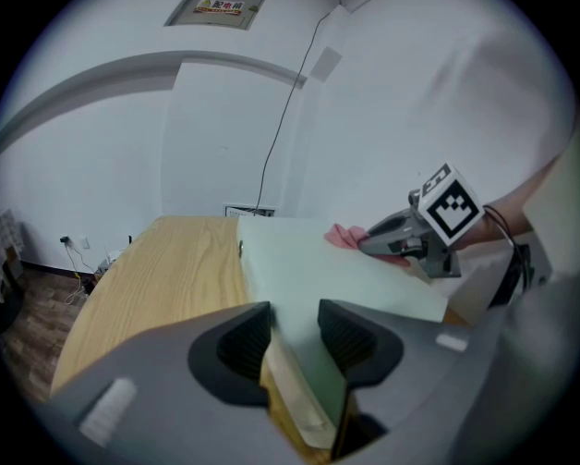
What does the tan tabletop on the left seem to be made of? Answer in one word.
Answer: Wood
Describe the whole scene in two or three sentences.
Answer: A wide-angle view from a gripper shows its dark jaws in front of a table partly covered by a pale green sheet. On the right, an arm reaches in with another gripper, which carries a cube with black and white markers and is at a pink cloth. Behind the table are plain white walls with a cable running down them.
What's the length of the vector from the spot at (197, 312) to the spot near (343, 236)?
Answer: Roughly 252 mm.
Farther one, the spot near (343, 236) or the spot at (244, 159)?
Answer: Looks like the spot at (244, 159).
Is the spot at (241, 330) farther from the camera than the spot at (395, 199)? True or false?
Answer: false
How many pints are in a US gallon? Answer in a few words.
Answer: Eight pints
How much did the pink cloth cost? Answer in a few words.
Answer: Can't tell from the photo.
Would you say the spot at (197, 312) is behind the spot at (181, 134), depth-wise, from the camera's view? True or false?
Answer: false
